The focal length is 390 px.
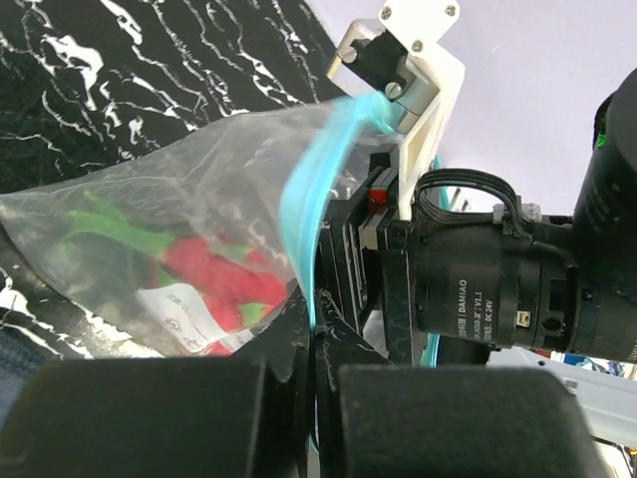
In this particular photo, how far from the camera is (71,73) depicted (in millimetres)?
297

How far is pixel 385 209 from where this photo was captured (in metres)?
0.15

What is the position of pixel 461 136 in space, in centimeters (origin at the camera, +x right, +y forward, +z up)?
(20.9, 56.9, 15.1)

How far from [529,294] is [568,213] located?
1.736 ft

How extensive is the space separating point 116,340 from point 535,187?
0.57m

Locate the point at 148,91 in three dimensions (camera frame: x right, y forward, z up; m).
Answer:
(-0.146, 0.333, 0.127)

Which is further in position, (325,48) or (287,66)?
(325,48)

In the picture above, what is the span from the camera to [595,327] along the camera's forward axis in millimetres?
138

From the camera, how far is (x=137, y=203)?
0.30 m

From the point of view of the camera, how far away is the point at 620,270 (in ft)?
0.40

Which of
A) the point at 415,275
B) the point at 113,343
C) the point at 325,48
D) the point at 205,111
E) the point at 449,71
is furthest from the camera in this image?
the point at 325,48

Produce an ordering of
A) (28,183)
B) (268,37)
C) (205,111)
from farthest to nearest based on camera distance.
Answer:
(268,37), (205,111), (28,183)

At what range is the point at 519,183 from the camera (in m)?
0.58

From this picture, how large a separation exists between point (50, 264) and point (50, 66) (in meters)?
0.15

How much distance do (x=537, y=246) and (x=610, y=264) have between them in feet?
0.09

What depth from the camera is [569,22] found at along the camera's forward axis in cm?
40.1

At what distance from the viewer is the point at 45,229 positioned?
27.7cm

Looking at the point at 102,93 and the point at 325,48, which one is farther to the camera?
the point at 325,48

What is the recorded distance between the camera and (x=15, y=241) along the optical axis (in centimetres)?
26.8

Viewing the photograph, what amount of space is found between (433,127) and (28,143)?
28.5 cm

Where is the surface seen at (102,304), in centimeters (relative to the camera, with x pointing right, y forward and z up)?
(-16.7, 29.8, -5.1)

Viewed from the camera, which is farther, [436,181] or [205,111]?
[205,111]

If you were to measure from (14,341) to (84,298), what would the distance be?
0.160 feet
